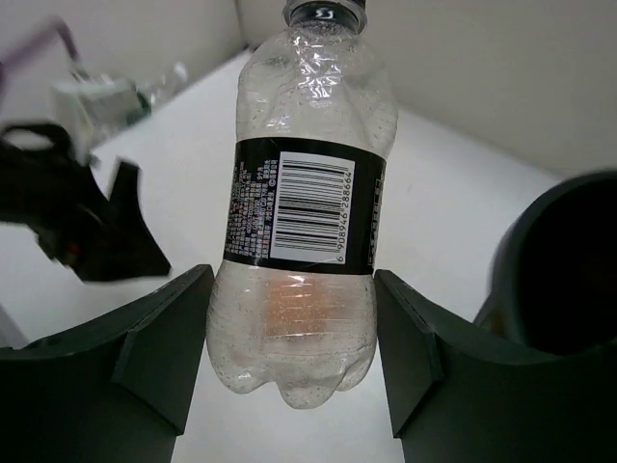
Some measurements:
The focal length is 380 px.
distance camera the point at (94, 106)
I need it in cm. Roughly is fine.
~30 centimeters
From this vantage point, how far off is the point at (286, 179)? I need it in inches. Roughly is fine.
~5 inches
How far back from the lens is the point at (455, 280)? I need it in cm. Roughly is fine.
~51 centimeters
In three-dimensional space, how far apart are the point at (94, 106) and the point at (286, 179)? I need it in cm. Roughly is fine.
~25 centimeters
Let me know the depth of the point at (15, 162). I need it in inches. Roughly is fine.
~11 inches
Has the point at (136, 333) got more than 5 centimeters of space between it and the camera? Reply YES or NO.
YES
